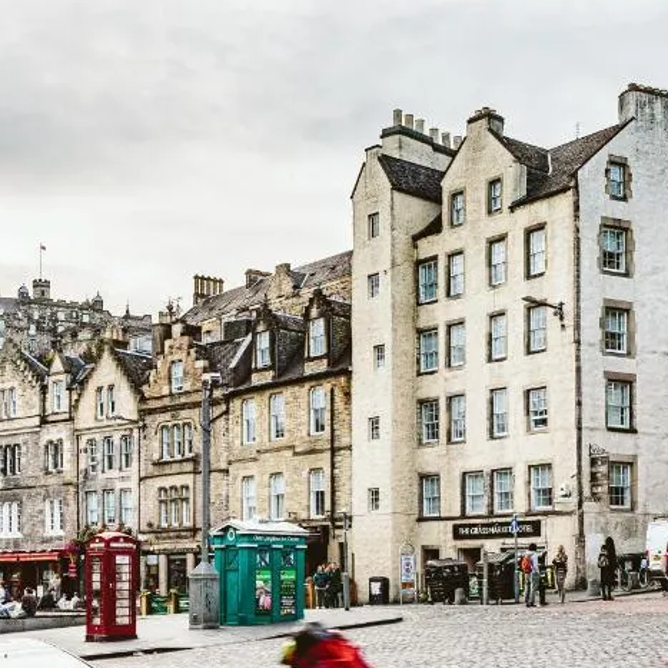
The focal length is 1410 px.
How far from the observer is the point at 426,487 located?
52.2m

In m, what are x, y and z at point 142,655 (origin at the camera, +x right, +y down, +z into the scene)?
(-3.87, 6.49, 28.30)

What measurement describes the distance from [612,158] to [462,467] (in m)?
12.0

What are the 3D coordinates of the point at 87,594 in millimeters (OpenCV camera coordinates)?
(-5487, 5805, 31314)

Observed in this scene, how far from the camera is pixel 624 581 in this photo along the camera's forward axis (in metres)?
45.5

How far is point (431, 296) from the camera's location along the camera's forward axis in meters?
52.8

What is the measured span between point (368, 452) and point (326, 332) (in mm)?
5571

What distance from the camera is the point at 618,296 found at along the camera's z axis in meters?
48.1

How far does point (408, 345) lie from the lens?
52.8 metres

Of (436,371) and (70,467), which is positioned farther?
(70,467)

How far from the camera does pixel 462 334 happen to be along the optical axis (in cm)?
5149

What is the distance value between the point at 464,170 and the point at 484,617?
21.2 meters

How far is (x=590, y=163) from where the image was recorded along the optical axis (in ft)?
157

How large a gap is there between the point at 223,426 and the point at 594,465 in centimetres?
1886

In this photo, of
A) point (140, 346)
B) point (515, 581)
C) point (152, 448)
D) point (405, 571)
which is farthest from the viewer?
point (140, 346)

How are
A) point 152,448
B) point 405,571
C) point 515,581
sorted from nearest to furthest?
point 515,581, point 405,571, point 152,448

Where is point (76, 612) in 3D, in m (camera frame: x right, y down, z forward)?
(-7.21, 7.81, 39.29)

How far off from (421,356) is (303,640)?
4574cm

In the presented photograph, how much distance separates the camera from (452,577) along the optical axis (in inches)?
1712

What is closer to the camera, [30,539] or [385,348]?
[385,348]

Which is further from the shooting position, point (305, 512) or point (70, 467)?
point (70, 467)

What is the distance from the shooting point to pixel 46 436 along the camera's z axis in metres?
68.9

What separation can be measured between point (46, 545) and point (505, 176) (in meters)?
30.5
